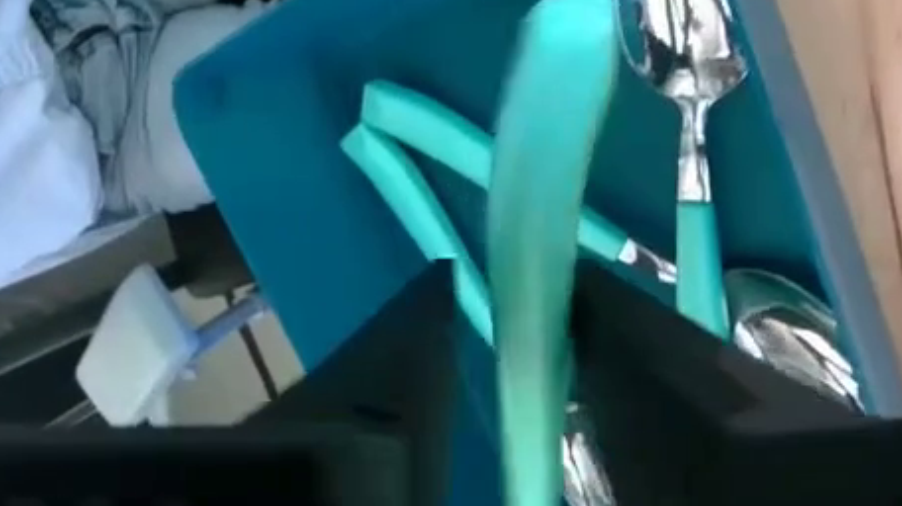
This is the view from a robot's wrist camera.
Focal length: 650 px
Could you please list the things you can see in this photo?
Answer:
I can see cutlery with teal handles, a blue tray, dark gripper jaws, some pale and grey fabric, and a wooden surface.
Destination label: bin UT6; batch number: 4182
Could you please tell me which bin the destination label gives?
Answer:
The destination label gives bin UT6.
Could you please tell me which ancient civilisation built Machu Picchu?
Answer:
The Inca civilisation
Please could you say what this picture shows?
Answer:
The picture shows a close view from a gripper over a blue tray that holds teal-handled cutlery.
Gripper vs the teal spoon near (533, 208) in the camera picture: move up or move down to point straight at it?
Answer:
up
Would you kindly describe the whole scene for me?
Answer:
Several pieces of shiny metal cutlery with teal handles lie in a blue tray, and a blurry teal object is close to the camera between dark gripper jaws. A light wooden surface runs along the right side. Pale and grey fabric and a white object on a stem appear on the left.
